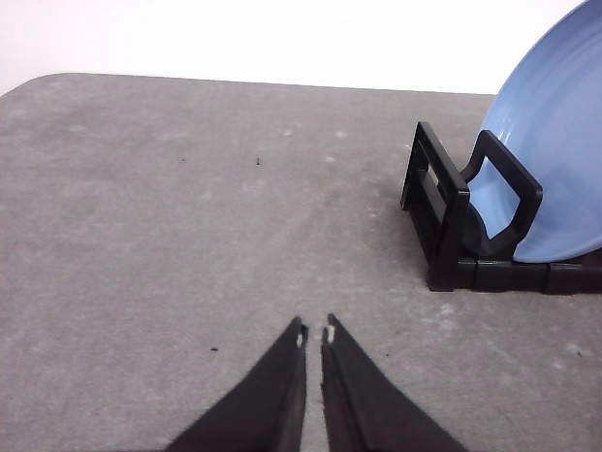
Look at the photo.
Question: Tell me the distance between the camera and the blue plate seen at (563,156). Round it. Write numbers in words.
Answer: Thirty-two centimetres.

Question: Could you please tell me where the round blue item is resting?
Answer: The blue plate is resting in the black rack.

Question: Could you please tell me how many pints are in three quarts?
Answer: There are six pints in three quarts.

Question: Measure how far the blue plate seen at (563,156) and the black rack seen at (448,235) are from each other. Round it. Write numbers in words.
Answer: Twelve centimetres.

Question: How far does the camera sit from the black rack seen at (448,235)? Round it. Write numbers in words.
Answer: Twenty-nine centimetres.

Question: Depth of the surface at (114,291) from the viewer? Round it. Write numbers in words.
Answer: Twenty-nine centimetres.

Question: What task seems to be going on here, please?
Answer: Placing a plate in a rack

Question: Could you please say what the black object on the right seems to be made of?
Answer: It seems to be made of black plastic or coated metal.

